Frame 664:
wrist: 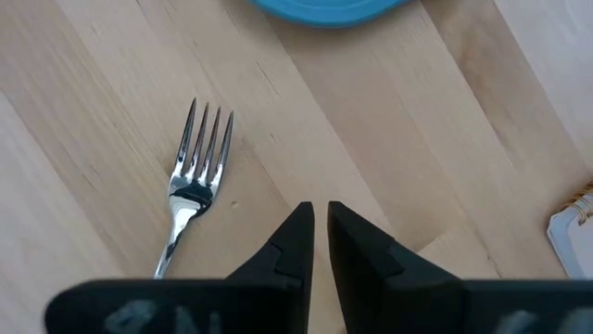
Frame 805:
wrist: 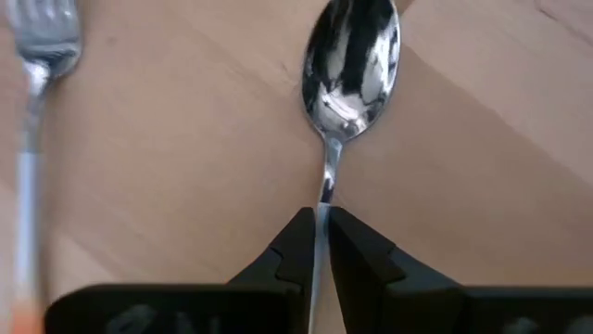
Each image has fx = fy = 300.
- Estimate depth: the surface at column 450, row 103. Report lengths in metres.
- Around 0.113 m
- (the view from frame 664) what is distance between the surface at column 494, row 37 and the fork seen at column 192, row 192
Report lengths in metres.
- Around 0.210 m
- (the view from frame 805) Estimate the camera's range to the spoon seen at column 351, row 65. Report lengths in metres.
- Around 0.106 m
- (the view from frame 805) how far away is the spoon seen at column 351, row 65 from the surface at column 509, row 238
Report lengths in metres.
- Around 0.087 m
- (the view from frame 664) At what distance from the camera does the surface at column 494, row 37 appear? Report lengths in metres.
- Around 0.191 m
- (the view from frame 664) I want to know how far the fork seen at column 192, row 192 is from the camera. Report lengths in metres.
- Around 0.160 m
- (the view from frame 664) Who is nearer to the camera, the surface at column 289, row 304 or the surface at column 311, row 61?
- The surface at column 289, row 304
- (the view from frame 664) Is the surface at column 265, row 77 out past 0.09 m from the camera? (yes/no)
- Yes
